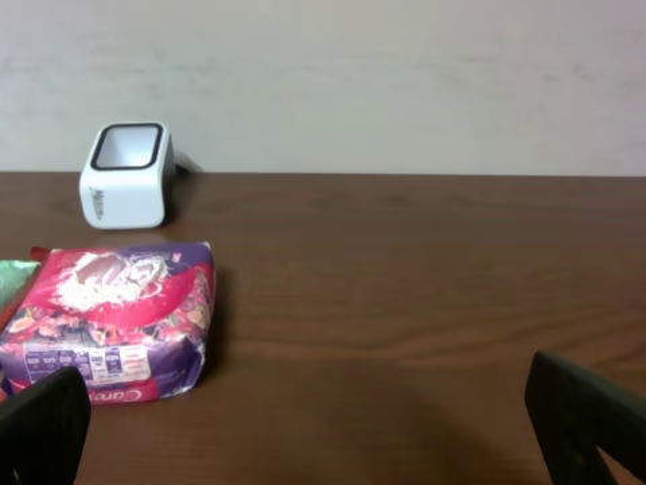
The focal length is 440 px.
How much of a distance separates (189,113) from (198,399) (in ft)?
1.32

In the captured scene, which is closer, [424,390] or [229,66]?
[424,390]

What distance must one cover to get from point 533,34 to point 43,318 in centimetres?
57.9

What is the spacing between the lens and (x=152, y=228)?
0.48m

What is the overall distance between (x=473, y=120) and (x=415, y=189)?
0.388 ft

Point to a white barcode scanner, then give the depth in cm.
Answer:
[127,175], 44.9 cm

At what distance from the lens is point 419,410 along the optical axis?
0.943ft

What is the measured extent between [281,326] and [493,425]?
0.16 metres

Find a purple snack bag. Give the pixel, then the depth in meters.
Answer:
(120, 324), 0.267 meters

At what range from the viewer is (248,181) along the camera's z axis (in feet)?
1.92

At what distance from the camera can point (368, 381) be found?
1.002ft

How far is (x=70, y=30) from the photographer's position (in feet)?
1.68

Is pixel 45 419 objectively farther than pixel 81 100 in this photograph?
No

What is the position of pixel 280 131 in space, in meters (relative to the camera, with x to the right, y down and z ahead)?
(-0.057, -0.148, 0.581)

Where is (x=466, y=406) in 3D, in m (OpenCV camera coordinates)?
(0.093, 0.107, 0.291)

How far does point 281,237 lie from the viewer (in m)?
0.47

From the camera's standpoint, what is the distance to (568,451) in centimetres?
8.5

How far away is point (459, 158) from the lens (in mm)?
605

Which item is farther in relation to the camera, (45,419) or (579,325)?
(579,325)

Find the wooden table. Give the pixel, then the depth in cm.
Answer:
(450, 297), 38.7 cm
